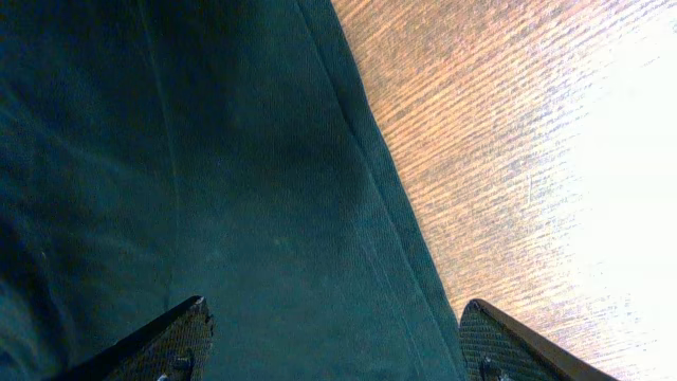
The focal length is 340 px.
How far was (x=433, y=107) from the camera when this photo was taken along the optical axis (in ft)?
0.478

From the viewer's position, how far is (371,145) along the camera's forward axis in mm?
160

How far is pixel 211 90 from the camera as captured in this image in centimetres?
17.8

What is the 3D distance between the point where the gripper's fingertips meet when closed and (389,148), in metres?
0.086

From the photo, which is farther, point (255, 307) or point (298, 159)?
point (255, 307)

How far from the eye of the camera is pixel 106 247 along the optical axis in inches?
9.94

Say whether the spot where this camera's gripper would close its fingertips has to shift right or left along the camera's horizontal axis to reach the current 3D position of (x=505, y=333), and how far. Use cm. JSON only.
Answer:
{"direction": "right", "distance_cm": 3.6}

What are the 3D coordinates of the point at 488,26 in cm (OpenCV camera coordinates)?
(5.8, -6.2, 12.9)

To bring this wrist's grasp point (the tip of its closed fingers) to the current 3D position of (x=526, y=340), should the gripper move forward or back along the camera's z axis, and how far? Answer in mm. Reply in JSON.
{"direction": "back", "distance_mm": 28}

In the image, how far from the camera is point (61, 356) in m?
0.334

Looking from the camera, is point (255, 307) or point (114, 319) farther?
point (114, 319)

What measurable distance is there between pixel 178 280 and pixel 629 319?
10.03 inches

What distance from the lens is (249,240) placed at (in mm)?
204

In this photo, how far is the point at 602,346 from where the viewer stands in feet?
0.515

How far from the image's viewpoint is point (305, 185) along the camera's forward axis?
179 millimetres

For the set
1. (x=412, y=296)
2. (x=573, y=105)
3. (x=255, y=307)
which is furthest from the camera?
(x=255, y=307)

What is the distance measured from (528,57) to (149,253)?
24.9 cm

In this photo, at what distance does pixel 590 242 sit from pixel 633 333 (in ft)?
0.158

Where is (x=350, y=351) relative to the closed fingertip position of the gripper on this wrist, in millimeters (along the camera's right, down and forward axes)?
(9, 64, 114)

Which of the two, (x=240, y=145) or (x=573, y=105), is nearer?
(x=573, y=105)

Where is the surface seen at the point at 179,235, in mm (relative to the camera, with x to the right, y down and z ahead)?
(-102, 30, 223)

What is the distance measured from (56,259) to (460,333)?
0.323 meters

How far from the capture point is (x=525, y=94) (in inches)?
5.24

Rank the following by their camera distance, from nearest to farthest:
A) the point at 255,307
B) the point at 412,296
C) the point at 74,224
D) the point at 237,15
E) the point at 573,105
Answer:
the point at 573,105 → the point at 237,15 → the point at 412,296 → the point at 255,307 → the point at 74,224

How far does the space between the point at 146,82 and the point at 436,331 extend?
0.210 metres

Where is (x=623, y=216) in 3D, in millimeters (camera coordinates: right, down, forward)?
(115, 11, 136)

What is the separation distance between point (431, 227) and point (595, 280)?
0.073 metres
